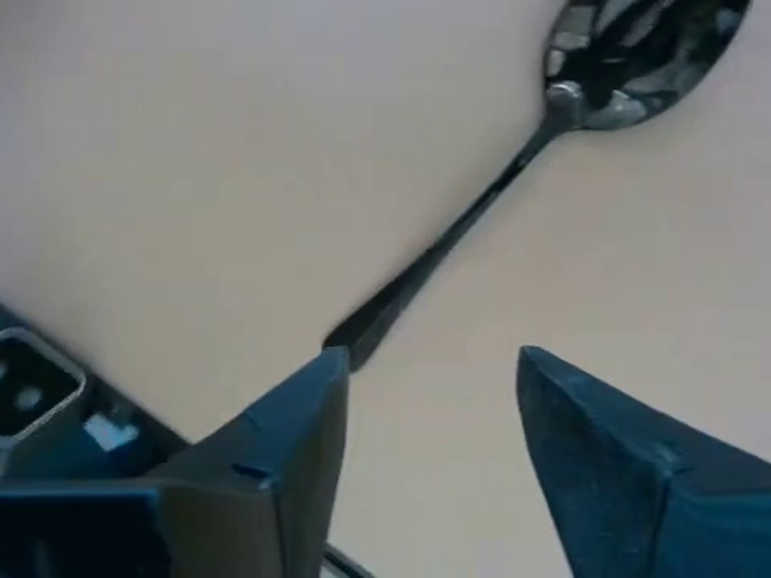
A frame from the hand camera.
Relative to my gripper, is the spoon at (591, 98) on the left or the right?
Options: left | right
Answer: right
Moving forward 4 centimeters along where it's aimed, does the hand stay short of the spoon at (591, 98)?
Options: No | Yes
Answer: Yes
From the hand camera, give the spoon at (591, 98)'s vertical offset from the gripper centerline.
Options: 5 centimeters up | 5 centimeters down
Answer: 5 centimeters up
